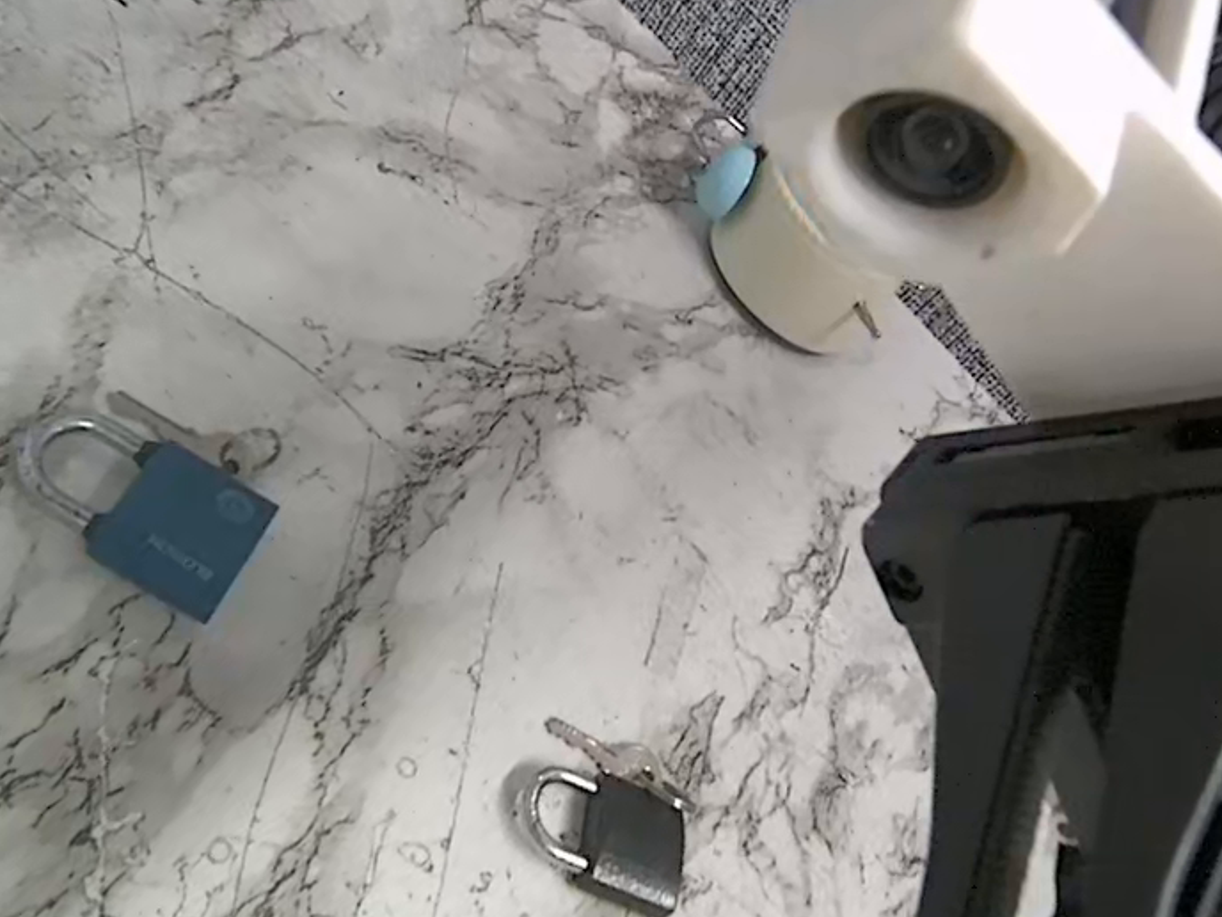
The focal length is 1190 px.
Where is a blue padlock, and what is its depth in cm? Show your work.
Location: (176, 534)
Edge pixels: (34, 426), (242, 568)
Apparent size = sqrt((242 - 34)^2 + (568 - 426)^2) = 252 px
Physical size ≈ 6.6 cm
Distance from the camera = focal length * physical size / apparent size = 1190 * 6.6 / 252 = 31.2 cm
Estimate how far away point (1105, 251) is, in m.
0.150
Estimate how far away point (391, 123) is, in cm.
47.1
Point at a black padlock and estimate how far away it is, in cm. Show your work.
Location: (615, 859)
Edge pixels: (520, 801), (682, 864)
Apparent size = sqrt((682 - 520)^2 + (864 - 801)^2) = 174 px
Physical size ≈ 4.9 cm
Distance from the camera = focal length * physical size / apparent size = 1190 * 4.9 / 174 = 33.5 cm
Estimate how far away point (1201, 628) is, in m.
0.137
